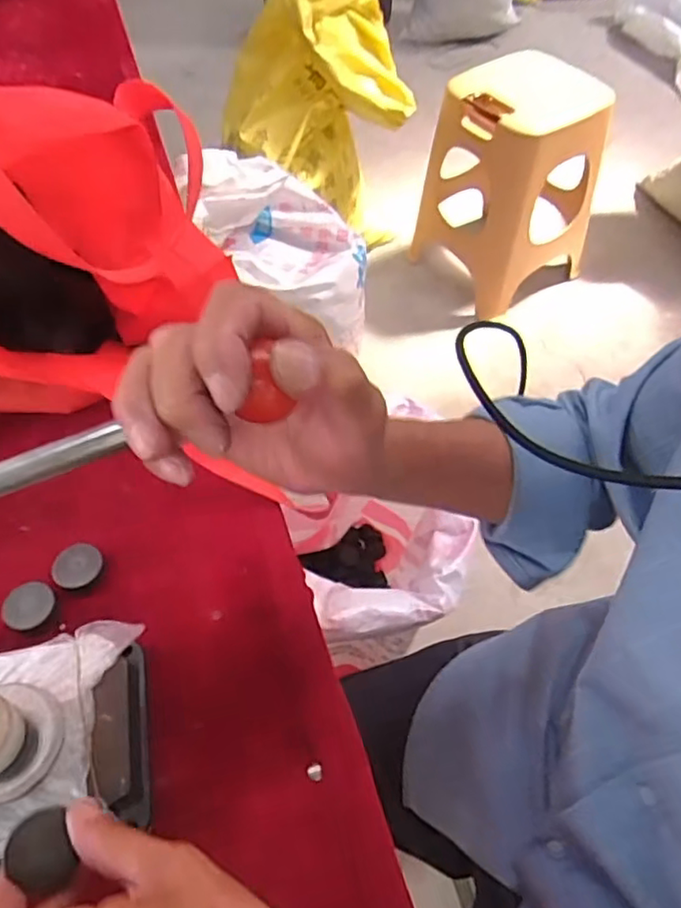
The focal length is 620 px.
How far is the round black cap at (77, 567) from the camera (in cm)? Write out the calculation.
Edges: (51, 566), (103, 566)
Physical span ~ 3.6 cm
Span in the image = 103 - 51 = 52 px
Depth = focal length * physical span / span in the image = 620 * 3.6 / 52 = 42.9 cm
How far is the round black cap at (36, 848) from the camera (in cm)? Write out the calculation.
Edges: (41, 809), (40, 901)
Physical span ~ 4.3 cm
Span in the image = sqrt((41 - 40)**2 + (901 - 809)**2) = 92 px
Depth = focal length * physical span / span in the image = 620 * 4.3 / 92 = 29.0 cm
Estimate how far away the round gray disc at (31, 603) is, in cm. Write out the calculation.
Edges: (1, 606), (55, 606)
Physical span ~ 3.6 cm
Span in the image = 55 - 1 = 54 px
Depth = focal length * physical span / span in the image = 620 * 3.6 / 54 = 41.3 cm
